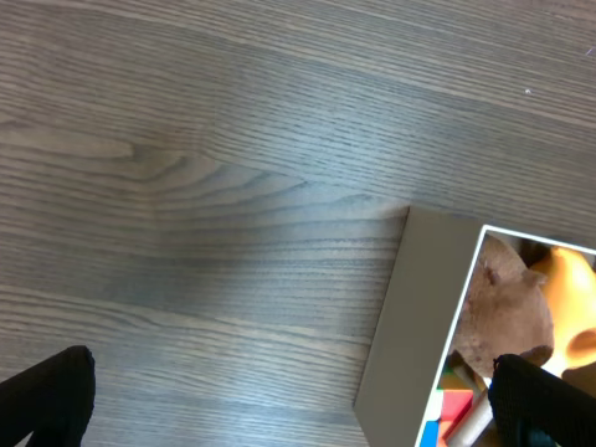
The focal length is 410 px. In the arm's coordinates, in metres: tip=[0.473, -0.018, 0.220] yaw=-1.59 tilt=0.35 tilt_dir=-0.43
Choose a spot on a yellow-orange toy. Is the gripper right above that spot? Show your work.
Yellow-orange toy: at (585, 293)
Going straight down, the gripper lands at: (252, 229)
Gap right in the picture ≈ 0.239 m
Gap up in the picture ≈ -0.039 m
Picture right, in the arm's axes = (cos(yaw), sin(yaw)) = (cos(-1.59), sin(-1.59)) = (-0.019, -1.000)
Picture up, in the arm's axes = (-sin(yaw), cos(yaw)) = (1.000, -0.019)
Move = gap right * picture right + gap up * picture up = 0.239 * (-0.019, -1.000) + (-0.039) * (1.000, -0.019) = (-0.044, -0.238) m
New position = tip + move = (0.473, -0.018) + (-0.044, -0.238) = (0.429, -0.256) m
Length of the move = sqrt((-0.044)^2 + (-0.238)^2) = 0.242 m
Lined up (within 0.02 m)? 0.242 >= 0.02, so no
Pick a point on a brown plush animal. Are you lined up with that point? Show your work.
Brown plush animal: at (505, 324)
Going straight down, the gripper lands at: (252, 229)
Gap right in the picture ≈ 0.145 m
Gap up in the picture ≈ -0.042 m
Picture right, in the arm's axes = (cos(yaw), sin(yaw)) = (cos(-1.59), sin(-1.59)) = (-0.019, -1.000)
Picture up, in the arm's axes = (-sin(yaw), cos(yaw)) = (1.000, -0.019)
Move = gap right * picture right + gap up * picture up = 0.145 * (-0.019, -1.000) + (-0.042) * (1.000, -0.019) = (-0.045, -0.144) m
New position = tip + move = (0.473, -0.018) + (-0.045, -0.144) = (0.428, -0.162) m
Length of the move = sqrt((-0.045)^2 + (-0.144)^2) = 0.151 m
Lined up (within 0.02 m)? 0.151 >= 0.02, so no
